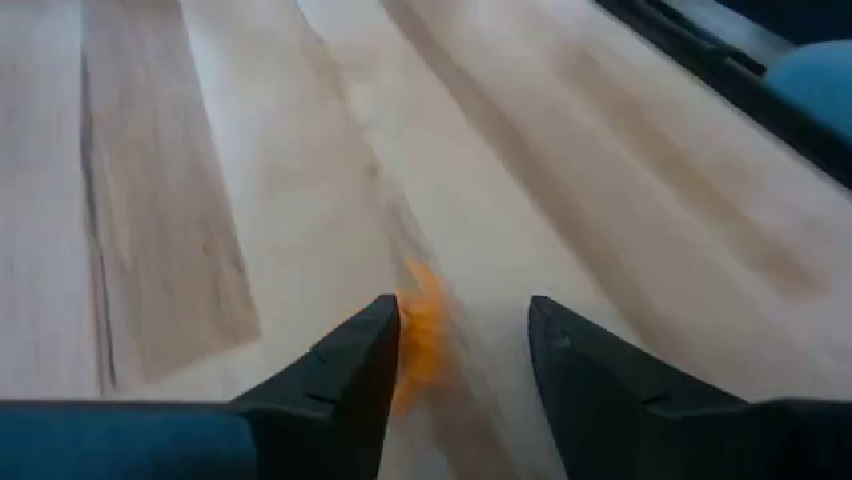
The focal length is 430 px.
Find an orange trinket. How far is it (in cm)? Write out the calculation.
Location: (420, 332)
Edges: (419, 400), (427, 267)
Size in pixels = sqrt((427 - 419)**2 + (400 - 267)**2) = 133 px
Real size ~ 3.6 cm
Distance = focal length * real size / size in pixels = 430 * 3.6 / 133 = 11.6 cm
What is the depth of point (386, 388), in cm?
8.8
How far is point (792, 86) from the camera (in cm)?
16.1
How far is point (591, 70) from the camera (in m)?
0.175
